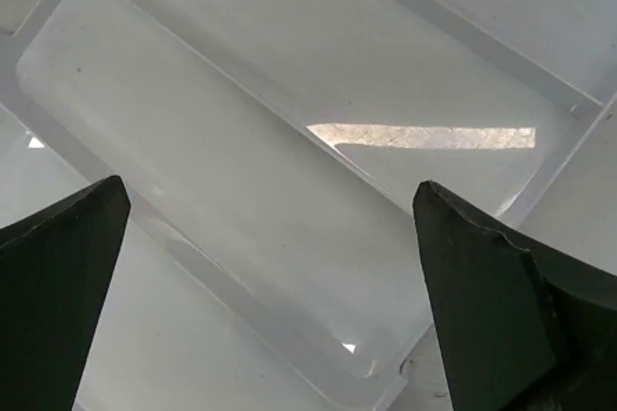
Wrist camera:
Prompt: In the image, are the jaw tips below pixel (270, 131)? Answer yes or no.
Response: Yes.

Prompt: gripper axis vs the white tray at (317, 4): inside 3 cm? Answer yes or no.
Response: No.

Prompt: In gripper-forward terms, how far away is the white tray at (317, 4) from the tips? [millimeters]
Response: 142 mm.

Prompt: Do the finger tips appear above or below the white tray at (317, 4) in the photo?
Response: Below.

